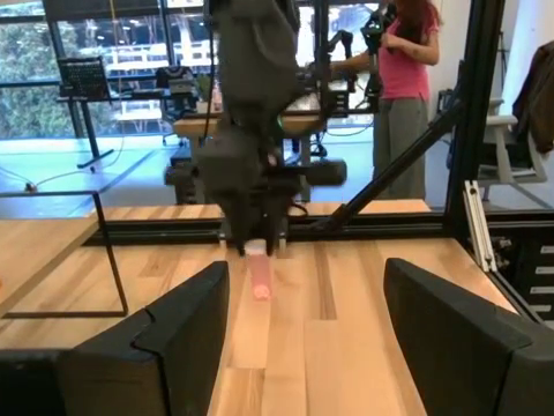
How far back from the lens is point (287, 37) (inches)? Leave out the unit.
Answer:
11.0
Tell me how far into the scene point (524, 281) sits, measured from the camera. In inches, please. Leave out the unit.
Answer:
27.5
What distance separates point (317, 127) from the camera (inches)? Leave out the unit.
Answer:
74.0
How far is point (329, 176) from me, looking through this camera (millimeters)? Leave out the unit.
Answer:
349
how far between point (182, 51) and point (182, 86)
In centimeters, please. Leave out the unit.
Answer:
45.9
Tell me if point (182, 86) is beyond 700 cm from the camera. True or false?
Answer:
False.
